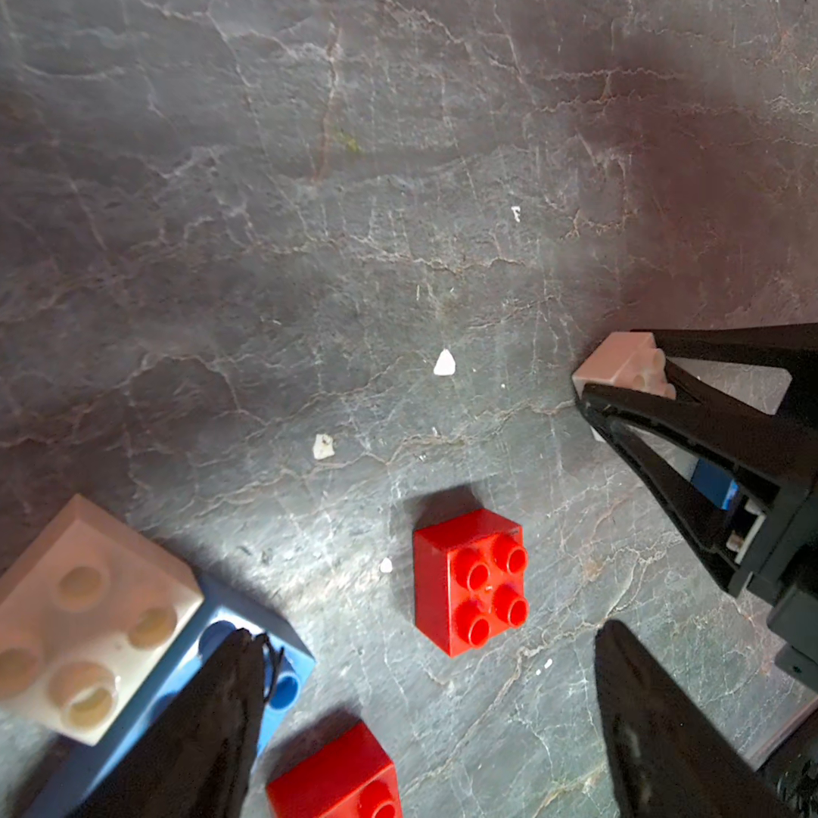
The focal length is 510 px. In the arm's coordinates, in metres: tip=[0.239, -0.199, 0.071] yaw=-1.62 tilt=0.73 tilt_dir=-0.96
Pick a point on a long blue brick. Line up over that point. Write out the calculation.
Long blue brick: pixel (293, 670)
Spot straight below the gripper: (302, 542)
Offset right in the picture ≈ -0.010 m
Offset up in the picture ≈ -0.022 m
Picture right, in the arm's axes = (cos(yaw), sin(yaw)) = (cos(-1.62), sin(-1.62)) = (-0.049, -0.999)
Picture up, in the arm's axes = (-sin(yaw), cos(yaw)) = (0.999, -0.049)
Move = offset right × picture right + offset up × picture up = -0.010 × (-0.049, -0.999) + (-0.022) × (0.999, -0.049) = (-0.021, 0.011) m
Target = tip + move = (0.239, -0.199) + (-0.021, 0.011) = (0.218, -0.188) m
Length of the move = √((-0.021)² + 0.011²) = 0.024 m
Lined up before moving (within 0.02 m)? 0.024 ≥ 0.02, so no
